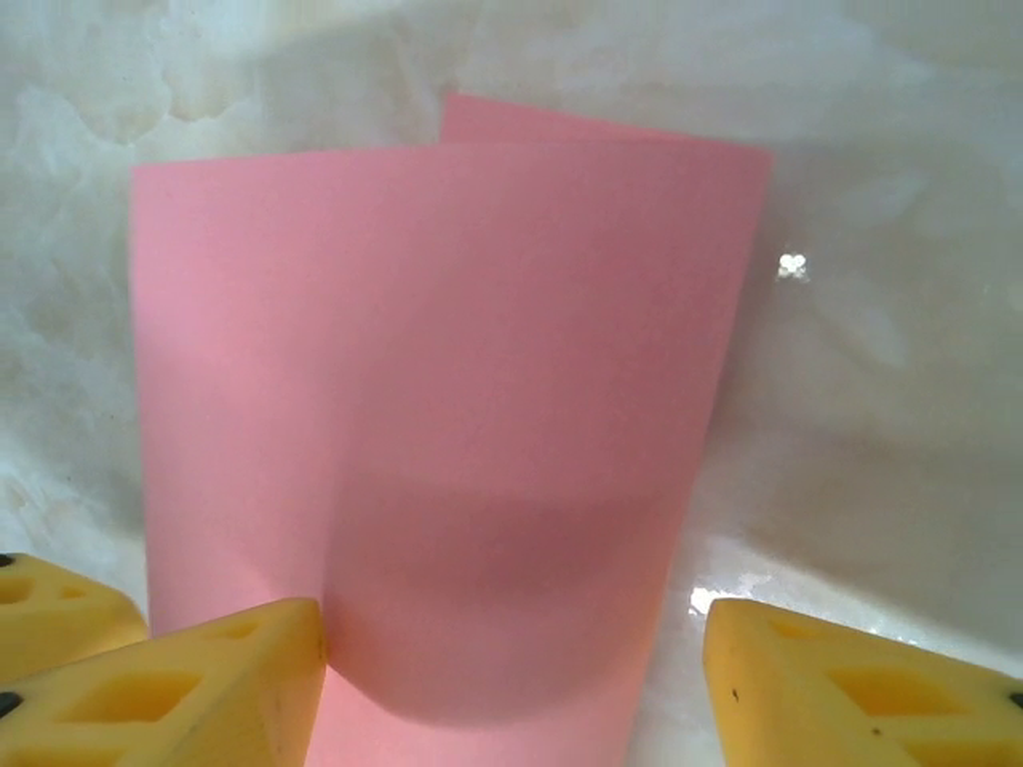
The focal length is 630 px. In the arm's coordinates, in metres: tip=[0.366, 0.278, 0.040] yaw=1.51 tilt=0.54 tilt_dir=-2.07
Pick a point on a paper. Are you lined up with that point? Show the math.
Paper: at (432, 363)
Spot straight below the gripper: (516, 627)
Error right in the image ≈ -0.010 m
Error up in the image ≈ 0.040 m
Image right, in the arm's axes = (cos(yaw), sin(yaw)) = (cos(1.51), sin(1.51)) = (0.061, 0.998)
Image up, in the arm's axes = (-sin(yaw), cos(yaw)) = (-0.998, 0.061)
Move = error right × image right + error up × image up = -0.010 × (0.061, 0.998) + 0.040 × (-0.998, 0.061) = (-0.041, -0.008) m
New position = tip + move = (0.366, 0.278) + (-0.041, -0.008) = (0.325, 0.270) m
Length of the move = √((-0.041)² + (-0.008)²) = 0.042 m
Lined up (within 0.02 m)? 0.042 ≥ 0.02, so no
